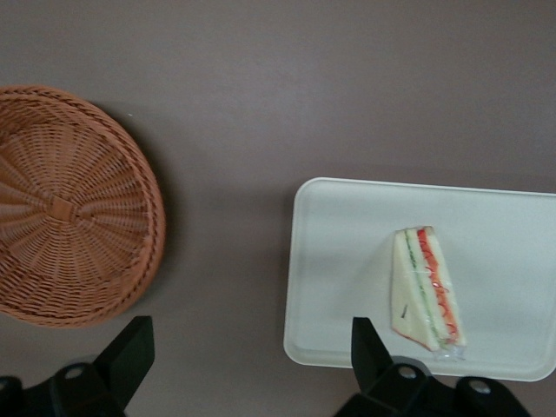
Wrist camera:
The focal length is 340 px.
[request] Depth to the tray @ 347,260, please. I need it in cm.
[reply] Maybe 44.9cm.
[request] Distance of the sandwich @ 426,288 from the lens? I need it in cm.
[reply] 38.8cm from the camera.
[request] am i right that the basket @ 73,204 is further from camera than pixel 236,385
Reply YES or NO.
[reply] NO.
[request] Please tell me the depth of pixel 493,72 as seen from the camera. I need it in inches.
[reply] 15.5in.
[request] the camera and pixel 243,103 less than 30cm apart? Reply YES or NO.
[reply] NO.
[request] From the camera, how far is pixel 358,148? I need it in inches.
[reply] Looks like 16.5in.
